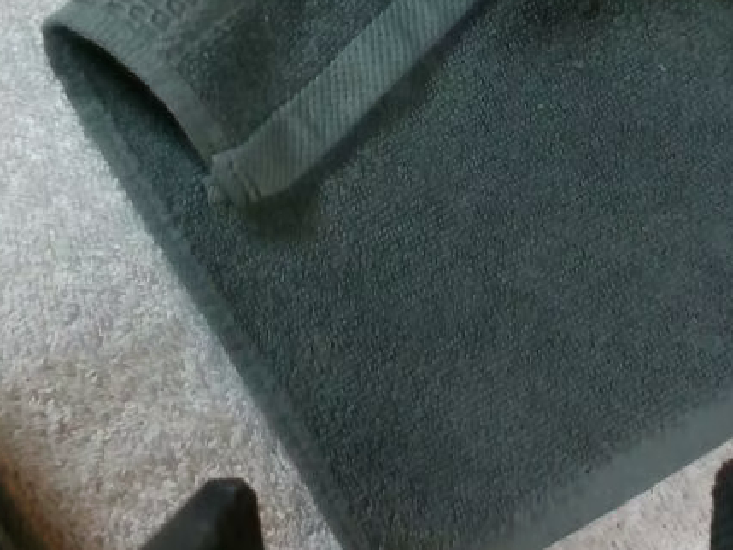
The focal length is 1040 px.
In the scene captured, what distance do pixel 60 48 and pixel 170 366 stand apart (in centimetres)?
9.4

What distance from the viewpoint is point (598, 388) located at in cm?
28.6

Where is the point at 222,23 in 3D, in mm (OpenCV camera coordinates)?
(-39, -68, 288)

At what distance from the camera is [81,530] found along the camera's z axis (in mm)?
281

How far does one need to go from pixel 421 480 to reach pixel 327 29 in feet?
0.423

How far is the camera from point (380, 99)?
0.986 feet

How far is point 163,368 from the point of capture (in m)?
0.288

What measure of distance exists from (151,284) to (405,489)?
0.294 feet

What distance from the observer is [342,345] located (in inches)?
11.36

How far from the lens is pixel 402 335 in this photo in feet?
0.948

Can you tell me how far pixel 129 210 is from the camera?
29.6 centimetres

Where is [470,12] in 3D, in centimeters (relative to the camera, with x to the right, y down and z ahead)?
(3.1, -7.7, 30.5)

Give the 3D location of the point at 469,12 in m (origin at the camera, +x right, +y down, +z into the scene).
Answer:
(0.030, -0.077, 0.305)

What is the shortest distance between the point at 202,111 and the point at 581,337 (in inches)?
4.80

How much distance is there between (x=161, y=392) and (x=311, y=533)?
0.183 feet

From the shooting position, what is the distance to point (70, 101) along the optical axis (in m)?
0.301

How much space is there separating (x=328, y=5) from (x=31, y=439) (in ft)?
0.471

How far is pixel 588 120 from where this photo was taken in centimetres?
29.9
